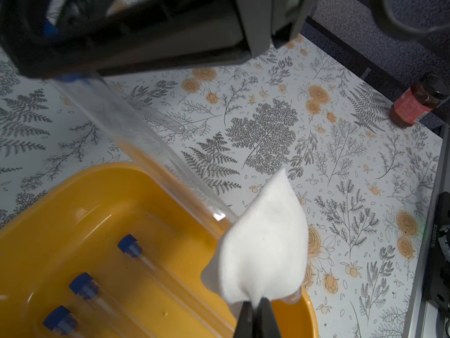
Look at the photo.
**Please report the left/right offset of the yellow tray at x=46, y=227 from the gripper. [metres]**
0.17 metres left

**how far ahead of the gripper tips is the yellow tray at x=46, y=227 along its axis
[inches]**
3 inches

